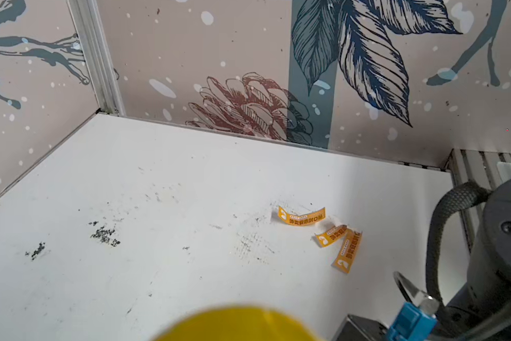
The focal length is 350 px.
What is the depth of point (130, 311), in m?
0.419
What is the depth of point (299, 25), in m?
0.576
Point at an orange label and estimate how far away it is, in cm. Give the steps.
Position in the image: (296, 220)
Endpoints: (278, 215), (325, 217)
Apparent span = sqrt((325 - 278)^2 + (217 - 215)^2) = 47 px
Physical span: about 6.7 cm
Distance = focal length * physical span / apparent span = 350 * 6.7 / 47 = 49.9 cm
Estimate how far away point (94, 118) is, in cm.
75.9
